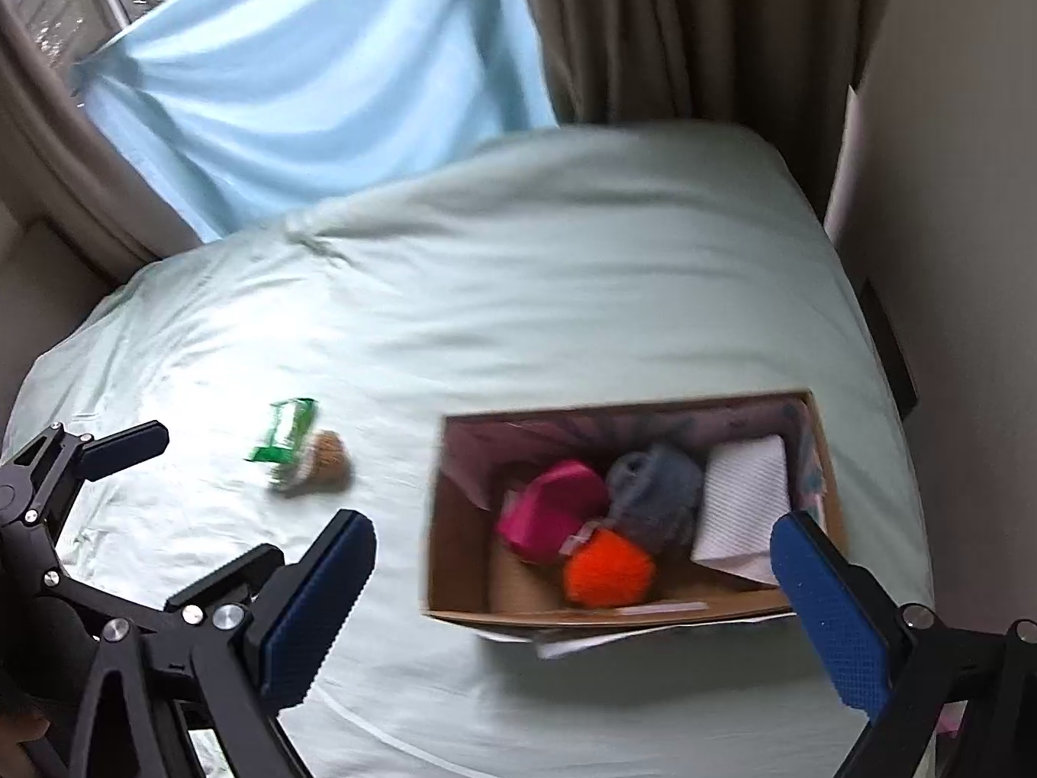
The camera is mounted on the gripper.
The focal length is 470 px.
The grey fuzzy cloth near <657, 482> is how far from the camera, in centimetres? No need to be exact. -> 35
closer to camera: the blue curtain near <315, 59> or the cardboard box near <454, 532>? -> cardboard box
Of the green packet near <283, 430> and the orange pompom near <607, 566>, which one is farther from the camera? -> green packet
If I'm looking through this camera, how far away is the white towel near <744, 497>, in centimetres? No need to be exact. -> 35
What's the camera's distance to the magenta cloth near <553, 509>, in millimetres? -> 374
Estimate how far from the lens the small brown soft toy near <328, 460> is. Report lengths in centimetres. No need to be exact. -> 47
